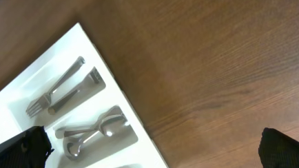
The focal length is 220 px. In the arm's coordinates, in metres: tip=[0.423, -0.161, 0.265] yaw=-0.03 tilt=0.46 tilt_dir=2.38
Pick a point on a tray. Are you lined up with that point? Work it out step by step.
Tray: at (96, 82)
Spot straight below the gripper: (213, 58)
Gap right in the image ≈ -0.204 m
Gap up in the image ≈ -0.055 m
Image right, in the arm's axes = (cos(yaw), sin(yaw)) = (cos(-0.03), sin(-0.03)) = (1.000, -0.030)
Image up, in the arm's axes = (-sin(yaw), cos(yaw)) = (0.030, 1.000)
Move = gap right × image right + gap up × image up = -0.204 × (1.000, -0.030) + (-0.055) × (0.030, 1.000) = (-0.206, -0.049) m
Target = tip + move = (0.423, -0.161) + (-0.206, -0.049) = (0.217, -0.210) m
Length of the move = √((-0.206)² + (-0.049)²) = 0.212 m
Lined up (within 0.02 m)? 0.212 ≥ 0.02, so no
